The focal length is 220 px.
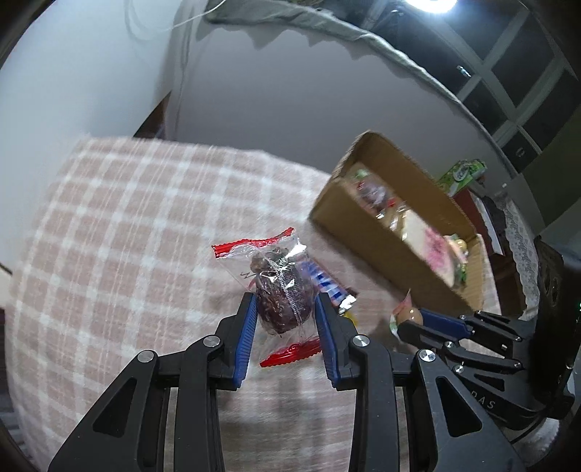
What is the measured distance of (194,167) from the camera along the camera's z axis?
8.65 inches

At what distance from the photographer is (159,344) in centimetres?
13.6

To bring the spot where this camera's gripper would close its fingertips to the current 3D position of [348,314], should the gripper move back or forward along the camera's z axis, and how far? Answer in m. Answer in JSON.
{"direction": "forward", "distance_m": 0.071}

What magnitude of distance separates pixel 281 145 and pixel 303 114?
0.458ft

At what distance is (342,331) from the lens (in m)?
0.09

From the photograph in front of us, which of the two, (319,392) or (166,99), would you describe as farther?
(166,99)

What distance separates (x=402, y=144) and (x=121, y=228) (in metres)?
0.84

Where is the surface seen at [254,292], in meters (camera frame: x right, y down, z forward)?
(-0.018, 0.029, 0.122)

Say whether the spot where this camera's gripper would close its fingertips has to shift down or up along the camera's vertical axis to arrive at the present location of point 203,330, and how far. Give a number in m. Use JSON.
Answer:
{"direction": "down", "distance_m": 0.034}

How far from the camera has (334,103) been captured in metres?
0.56

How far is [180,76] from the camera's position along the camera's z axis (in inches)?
17.81

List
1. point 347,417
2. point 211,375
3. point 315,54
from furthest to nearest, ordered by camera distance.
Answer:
1. point 315,54
2. point 347,417
3. point 211,375

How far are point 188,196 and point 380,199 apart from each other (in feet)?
0.68

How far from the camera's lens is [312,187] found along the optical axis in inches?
10.45

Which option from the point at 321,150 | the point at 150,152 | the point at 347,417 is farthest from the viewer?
the point at 321,150

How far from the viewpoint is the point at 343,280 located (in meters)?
0.22

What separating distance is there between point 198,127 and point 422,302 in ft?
2.46

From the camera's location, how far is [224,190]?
22.0 centimetres

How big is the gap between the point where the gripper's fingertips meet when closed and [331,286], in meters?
0.07

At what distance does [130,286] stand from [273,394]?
14.4cm

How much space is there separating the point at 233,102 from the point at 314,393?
695 mm

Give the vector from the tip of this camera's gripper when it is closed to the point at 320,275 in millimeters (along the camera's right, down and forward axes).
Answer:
(29, -6, 58)

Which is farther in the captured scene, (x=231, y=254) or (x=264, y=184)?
(x=264, y=184)

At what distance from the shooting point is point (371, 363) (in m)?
0.07

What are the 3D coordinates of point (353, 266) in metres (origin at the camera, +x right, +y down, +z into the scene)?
(0.071, 0.027, 0.230)

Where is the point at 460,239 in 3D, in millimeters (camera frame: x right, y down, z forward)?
(270, -3, 270)

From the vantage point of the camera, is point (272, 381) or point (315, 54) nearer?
point (272, 381)
